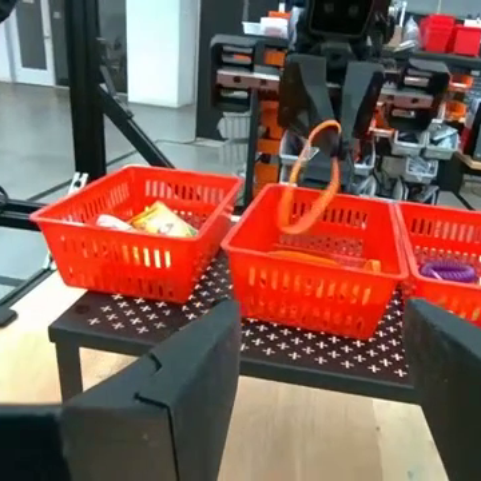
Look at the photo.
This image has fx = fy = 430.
Prompt: Which horizontal and vertical shift centers the end effector on the dark perforated stand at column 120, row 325, in cm? Return JSON. Use signs: + is right and up.
Response: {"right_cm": -11.1, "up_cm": -8.9}

Prompt: Along the line the hand is pointing, how far ahead of the fingertips does the dark perforated stand lie, in cm? Return JSON.
Response: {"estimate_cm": 14.1}

